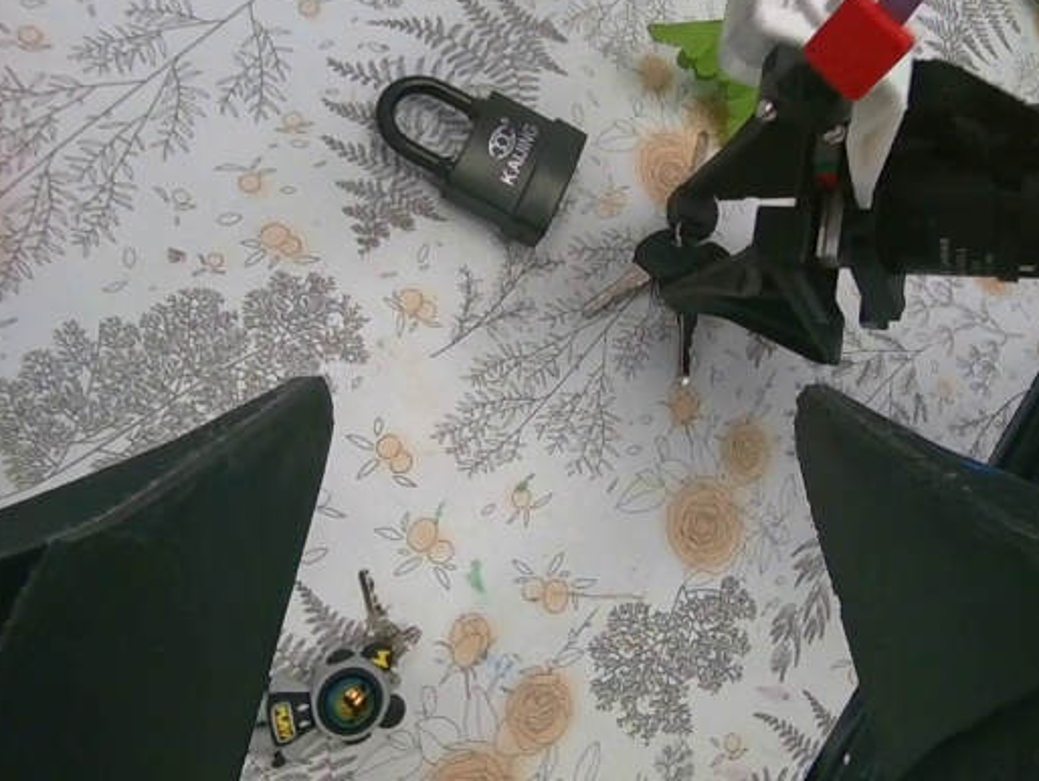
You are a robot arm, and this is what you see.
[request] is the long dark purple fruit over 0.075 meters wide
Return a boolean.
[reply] No long dark purple fruit visible.
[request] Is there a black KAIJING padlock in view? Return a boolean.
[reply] True
